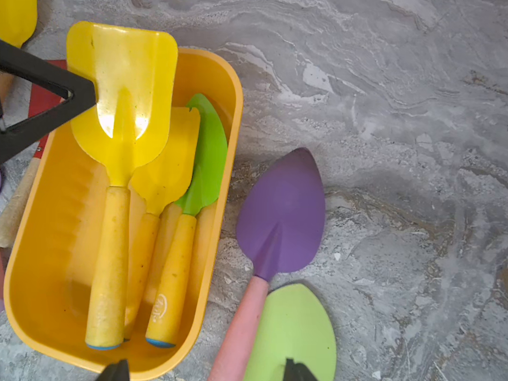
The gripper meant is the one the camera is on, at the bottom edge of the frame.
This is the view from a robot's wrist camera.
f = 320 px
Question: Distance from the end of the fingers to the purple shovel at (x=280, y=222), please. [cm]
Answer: 19.7 centimeters.

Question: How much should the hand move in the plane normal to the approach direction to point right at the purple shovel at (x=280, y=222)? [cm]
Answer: Right 6.2 centimeters, down 5.3 centimeters.

